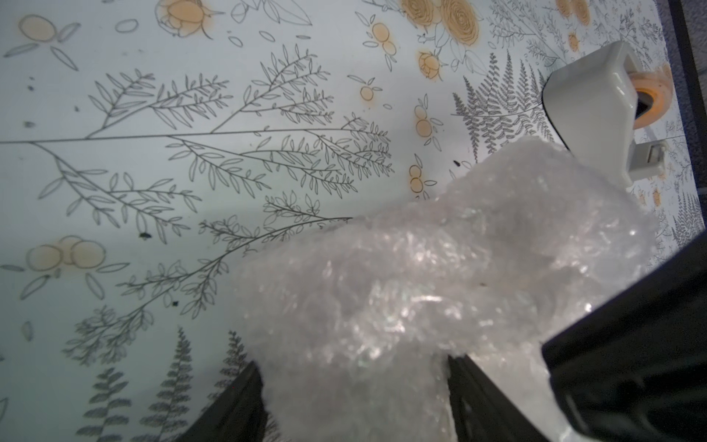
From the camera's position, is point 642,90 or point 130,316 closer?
point 130,316

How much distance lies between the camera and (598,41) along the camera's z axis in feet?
0.950

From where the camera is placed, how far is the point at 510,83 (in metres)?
0.206

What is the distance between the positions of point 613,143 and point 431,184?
0.612 feet

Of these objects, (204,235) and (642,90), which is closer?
(204,235)

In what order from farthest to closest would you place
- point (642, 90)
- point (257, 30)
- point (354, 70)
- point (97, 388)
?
point (642, 90)
point (354, 70)
point (257, 30)
point (97, 388)

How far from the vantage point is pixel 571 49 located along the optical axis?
0.258 metres

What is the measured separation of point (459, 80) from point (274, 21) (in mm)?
127

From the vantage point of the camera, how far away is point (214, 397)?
0.097 m

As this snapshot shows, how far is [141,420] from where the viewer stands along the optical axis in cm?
8.7

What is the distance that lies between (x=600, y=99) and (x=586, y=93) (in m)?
0.011

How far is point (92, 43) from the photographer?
0.093 metres

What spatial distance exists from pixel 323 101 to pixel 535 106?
0.200m

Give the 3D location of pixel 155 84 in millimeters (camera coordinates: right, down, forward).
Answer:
(-81, -51, 100)

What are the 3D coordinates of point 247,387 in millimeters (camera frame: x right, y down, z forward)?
(-33, 47, 75)

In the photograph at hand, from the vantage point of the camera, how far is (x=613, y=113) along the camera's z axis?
198 millimetres

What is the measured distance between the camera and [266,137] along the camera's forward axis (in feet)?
0.382

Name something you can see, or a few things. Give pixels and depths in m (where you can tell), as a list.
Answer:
- bubble wrap (420, 286)
- grey tape dispenser (590, 111): 0.206 m
